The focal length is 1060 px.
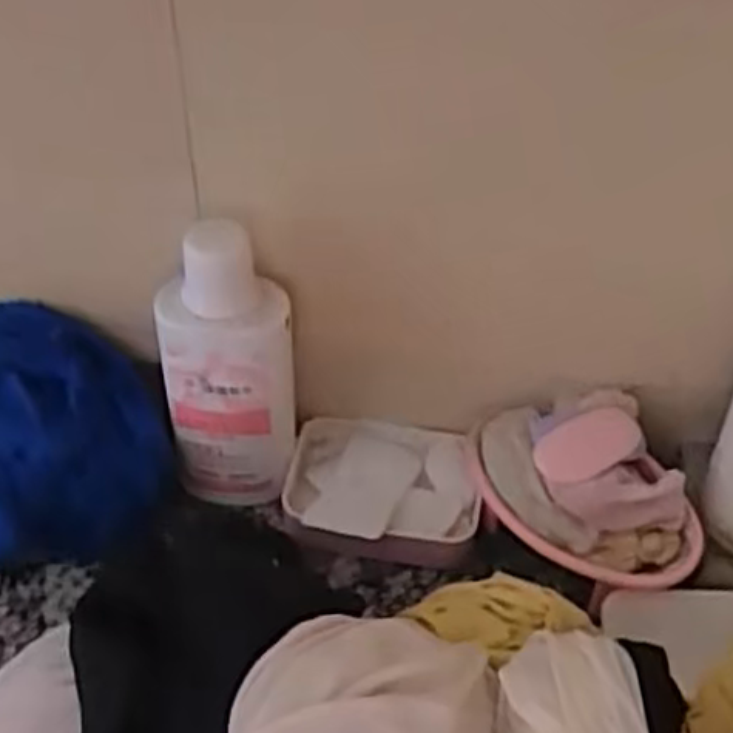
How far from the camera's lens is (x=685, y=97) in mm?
604

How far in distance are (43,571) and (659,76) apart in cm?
47.8

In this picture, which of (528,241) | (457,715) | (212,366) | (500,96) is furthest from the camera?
(528,241)

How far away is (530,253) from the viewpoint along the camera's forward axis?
699 millimetres

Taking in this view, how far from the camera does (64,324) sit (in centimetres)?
67.4

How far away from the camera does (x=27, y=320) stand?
674 mm

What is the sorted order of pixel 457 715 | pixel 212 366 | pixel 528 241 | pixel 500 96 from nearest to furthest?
pixel 457 715, pixel 500 96, pixel 212 366, pixel 528 241

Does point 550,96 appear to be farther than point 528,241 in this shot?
No

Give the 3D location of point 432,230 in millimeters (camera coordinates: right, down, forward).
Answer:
(42, -86, 661)

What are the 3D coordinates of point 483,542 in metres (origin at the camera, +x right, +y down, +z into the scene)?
(0.076, 0.113, 0.685)

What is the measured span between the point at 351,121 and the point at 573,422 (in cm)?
22.4

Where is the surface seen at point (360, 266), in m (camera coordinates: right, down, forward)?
(-0.004, -0.065, 0.680)

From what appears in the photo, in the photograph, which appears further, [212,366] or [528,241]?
[528,241]

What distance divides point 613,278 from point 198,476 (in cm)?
31.1

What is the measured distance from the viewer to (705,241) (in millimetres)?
705

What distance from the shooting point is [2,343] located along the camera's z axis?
2.166 ft

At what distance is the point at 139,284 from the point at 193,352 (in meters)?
0.103

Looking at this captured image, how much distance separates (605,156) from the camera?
64.2cm

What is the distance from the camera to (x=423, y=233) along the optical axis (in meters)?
0.662

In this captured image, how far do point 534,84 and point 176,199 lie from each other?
0.750ft

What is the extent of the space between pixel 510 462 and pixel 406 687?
0.197m

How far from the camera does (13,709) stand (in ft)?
1.773

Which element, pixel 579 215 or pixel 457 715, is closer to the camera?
pixel 457 715
